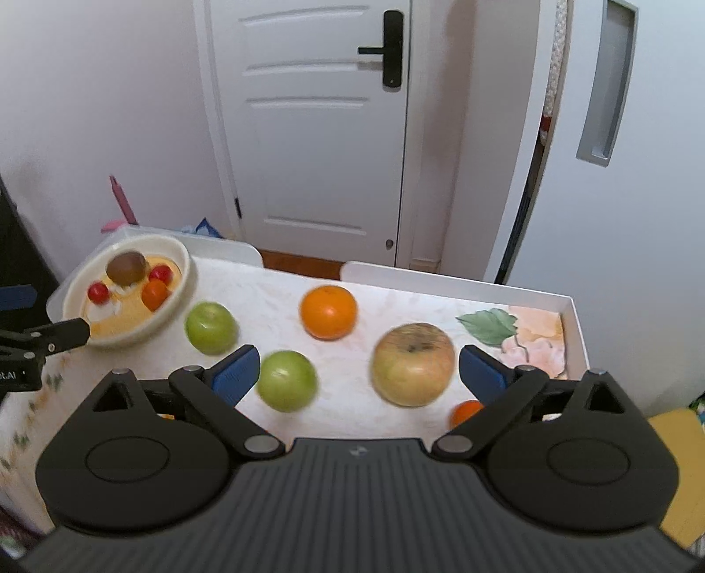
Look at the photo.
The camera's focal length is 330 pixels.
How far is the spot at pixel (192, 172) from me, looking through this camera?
Approximately 118.5 cm
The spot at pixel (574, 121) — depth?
Approximately 26.1 cm
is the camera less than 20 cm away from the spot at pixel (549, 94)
No
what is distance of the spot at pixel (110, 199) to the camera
Approximately 80.2 cm
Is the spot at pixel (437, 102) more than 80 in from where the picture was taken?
No
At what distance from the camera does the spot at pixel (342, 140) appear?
Approximately 115.3 cm
